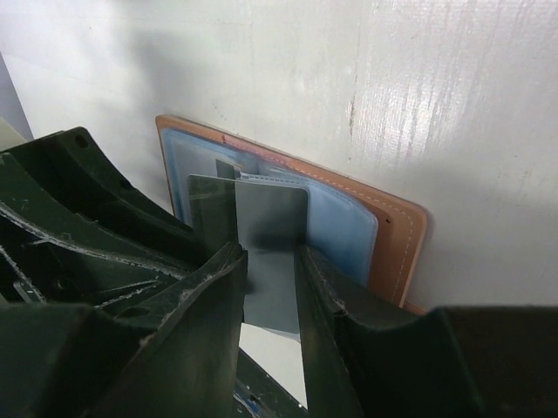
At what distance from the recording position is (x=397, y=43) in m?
0.095

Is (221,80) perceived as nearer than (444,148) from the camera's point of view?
No

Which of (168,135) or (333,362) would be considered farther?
(168,135)

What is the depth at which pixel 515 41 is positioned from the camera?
0.076m

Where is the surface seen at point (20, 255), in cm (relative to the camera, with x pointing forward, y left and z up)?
(14.5, 11.0, -2.1)

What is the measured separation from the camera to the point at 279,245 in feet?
0.499

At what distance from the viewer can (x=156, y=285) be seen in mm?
163

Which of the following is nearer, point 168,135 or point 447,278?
point 447,278

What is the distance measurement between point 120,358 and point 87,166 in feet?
0.509

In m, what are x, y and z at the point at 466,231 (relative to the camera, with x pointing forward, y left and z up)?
(0.100, -0.056, -0.007)

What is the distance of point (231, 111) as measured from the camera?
156 mm

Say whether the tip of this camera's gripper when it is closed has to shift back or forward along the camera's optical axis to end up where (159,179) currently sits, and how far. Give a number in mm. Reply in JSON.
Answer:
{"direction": "forward", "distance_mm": 90}

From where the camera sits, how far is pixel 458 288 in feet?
0.356

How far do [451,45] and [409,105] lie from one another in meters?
0.018

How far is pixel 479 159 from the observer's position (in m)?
0.090

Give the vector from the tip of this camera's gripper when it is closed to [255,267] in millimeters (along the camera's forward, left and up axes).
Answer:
(15, 8, -11)

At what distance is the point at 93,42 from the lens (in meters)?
0.235

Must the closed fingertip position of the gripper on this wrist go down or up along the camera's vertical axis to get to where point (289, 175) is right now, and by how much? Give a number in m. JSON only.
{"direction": "up", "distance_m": 0.031}

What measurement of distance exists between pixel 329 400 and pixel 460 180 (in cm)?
6.8

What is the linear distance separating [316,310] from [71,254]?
127 mm

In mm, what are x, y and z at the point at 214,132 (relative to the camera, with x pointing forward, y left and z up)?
(169, 31, 36)

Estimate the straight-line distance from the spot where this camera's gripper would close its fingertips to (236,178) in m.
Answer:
0.035

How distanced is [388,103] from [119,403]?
9.8 centimetres

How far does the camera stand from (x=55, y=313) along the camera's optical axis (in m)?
0.033

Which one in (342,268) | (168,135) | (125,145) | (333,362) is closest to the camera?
(333,362)

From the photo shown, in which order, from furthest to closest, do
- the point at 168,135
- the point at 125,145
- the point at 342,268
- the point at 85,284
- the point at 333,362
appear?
the point at 125,145 → the point at 168,135 → the point at 85,284 → the point at 342,268 → the point at 333,362

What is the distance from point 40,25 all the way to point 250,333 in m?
0.321
